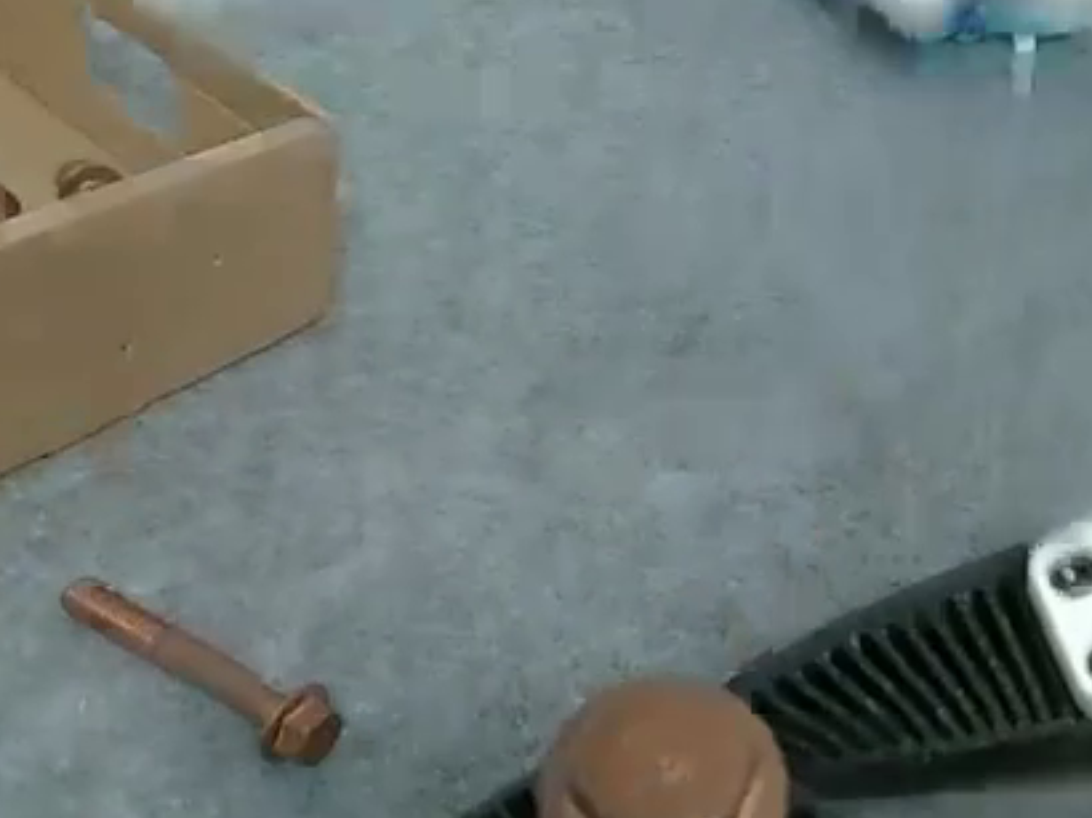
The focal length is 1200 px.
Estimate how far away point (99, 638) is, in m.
0.286
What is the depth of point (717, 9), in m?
0.610
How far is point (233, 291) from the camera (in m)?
0.332
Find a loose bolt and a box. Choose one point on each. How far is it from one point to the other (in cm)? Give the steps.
Loose bolt: at (185, 670), depth ≈ 28.0 cm
Box: at (121, 243), depth ≈ 29.2 cm
Difference in the image plane ≈ 10.4 cm
Depth difference = 29.2 - 28.0 = 1.2 cm
Distance = sqrt(difference in the image plane^2 + depth difference^2) = sqrt(10.4^2 + 1.2^2) = 10.5 cm
